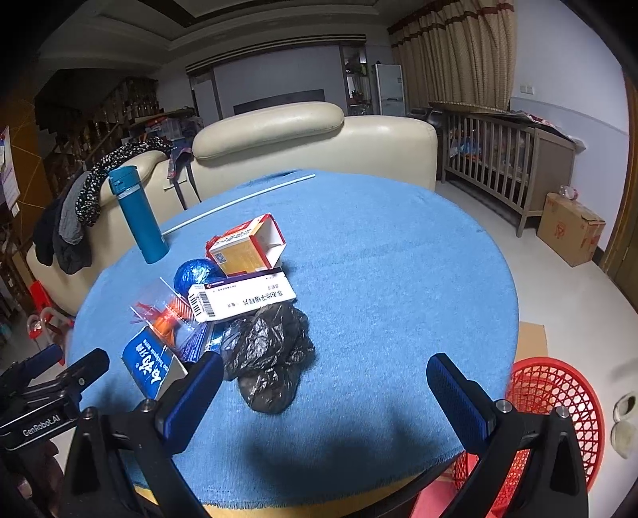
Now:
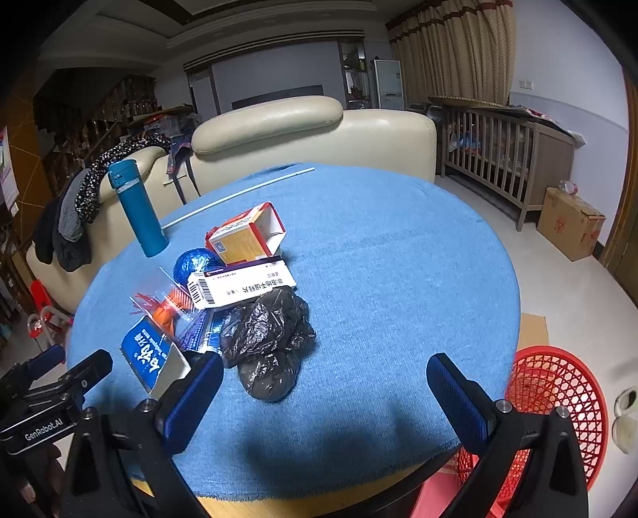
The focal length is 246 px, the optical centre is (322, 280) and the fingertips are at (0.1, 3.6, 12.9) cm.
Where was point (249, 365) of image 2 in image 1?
[249, 378]
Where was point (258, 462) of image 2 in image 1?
[258, 471]
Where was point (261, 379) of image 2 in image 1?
[261, 393]
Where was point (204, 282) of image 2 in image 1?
[204, 295]
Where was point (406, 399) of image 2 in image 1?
[403, 411]
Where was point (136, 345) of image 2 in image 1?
[138, 356]
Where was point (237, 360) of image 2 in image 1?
[238, 374]
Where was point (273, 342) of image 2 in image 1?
[273, 357]
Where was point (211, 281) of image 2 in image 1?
[211, 294]
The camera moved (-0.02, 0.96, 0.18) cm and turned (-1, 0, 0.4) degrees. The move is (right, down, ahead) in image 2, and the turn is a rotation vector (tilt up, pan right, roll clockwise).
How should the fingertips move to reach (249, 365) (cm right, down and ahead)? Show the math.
Same point in image 1: (249, 378)
Lens distortion: small
With the camera's turn undone = (249, 378) rotated by (1, 0, -0.4) degrees = (250, 374)
Shift in y = 374 − 365 = 9 px, too small to triangulate
Estimated depth ≈ 18.0 cm
Right of the camera ≈ -5.8 cm
Down from the camera ≈ 6.7 cm
From the fingertips = (right, down, depth) − fingertips = (-5.8, 6.7, 18.0) − (0.1, 3.6, 12.9) = (-5.9, 3.1, 5.1) cm
Between the fingers? no
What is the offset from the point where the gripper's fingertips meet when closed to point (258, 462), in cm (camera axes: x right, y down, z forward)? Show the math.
Same point in image 1: (258, 471)
Lens distortion: too large to triangulate
Estimated depth ≈ 15.0 cm
Right of the camera ≈ -5.0 cm
Down from the camera ≈ 14.4 cm
From the fingertips = (right, down, depth) − fingertips = (-5.0, 14.4, 15.0) − (0.1, 3.6, 12.9) = (-5.1, 10.8, 2.1) cm
Between the fingers? no
